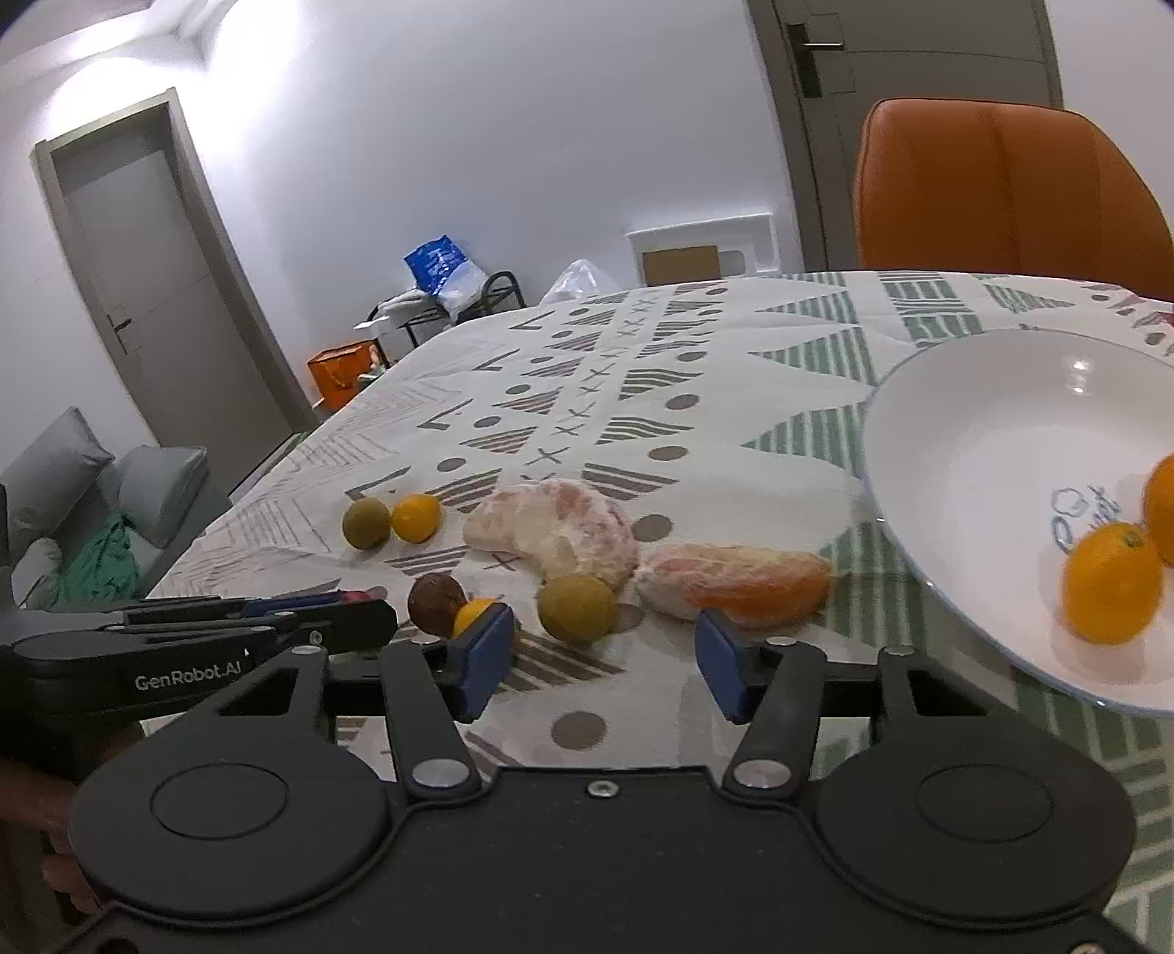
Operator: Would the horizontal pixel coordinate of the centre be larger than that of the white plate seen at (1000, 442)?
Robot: No.
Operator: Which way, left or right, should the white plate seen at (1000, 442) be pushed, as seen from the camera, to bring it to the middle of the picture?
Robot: Left.
